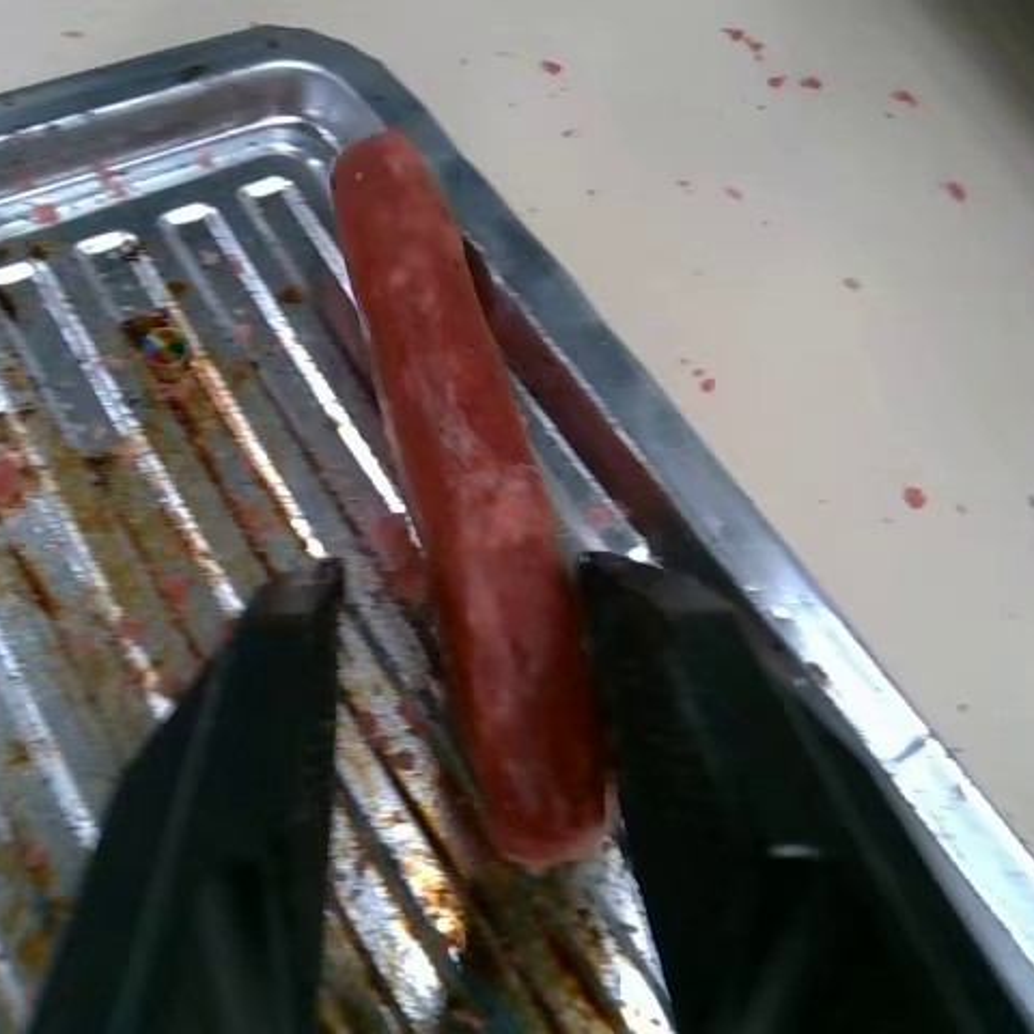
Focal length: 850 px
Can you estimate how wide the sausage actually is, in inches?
0.6 inches.
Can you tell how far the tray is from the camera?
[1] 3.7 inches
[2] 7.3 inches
1
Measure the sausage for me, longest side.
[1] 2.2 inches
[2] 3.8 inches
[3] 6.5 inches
2
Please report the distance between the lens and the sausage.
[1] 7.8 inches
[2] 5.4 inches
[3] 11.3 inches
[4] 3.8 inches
4
